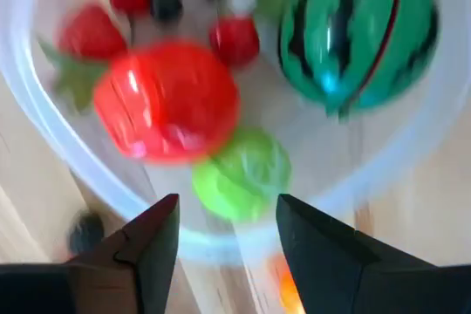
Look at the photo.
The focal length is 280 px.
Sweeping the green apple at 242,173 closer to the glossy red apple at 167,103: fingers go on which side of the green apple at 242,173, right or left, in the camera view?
right
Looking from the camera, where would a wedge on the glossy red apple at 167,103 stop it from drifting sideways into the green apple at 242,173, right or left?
right
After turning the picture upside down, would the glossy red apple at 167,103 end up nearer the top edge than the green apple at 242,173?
no
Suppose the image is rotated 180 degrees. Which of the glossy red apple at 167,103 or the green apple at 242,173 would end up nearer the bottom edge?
the glossy red apple
